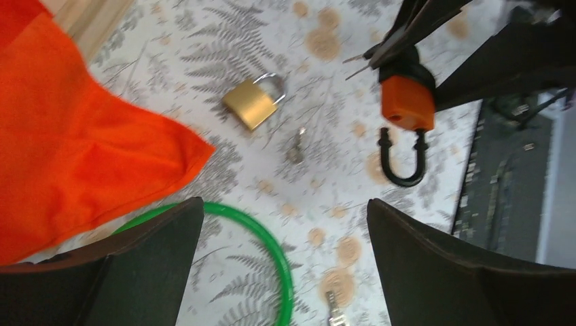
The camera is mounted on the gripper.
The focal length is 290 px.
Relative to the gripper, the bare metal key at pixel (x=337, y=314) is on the right.
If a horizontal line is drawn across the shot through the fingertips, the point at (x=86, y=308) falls below it.
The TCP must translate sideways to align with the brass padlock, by 4 centimeters left.
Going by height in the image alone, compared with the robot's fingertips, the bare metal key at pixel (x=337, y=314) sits lower.
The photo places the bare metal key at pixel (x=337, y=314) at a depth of 30 centimeters.
